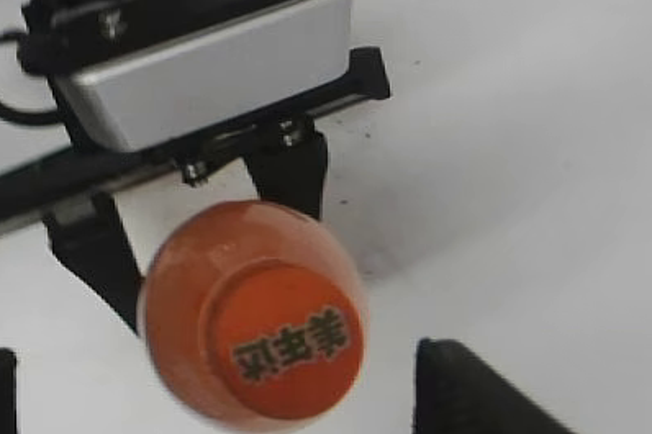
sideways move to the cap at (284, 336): 1.2 cm right
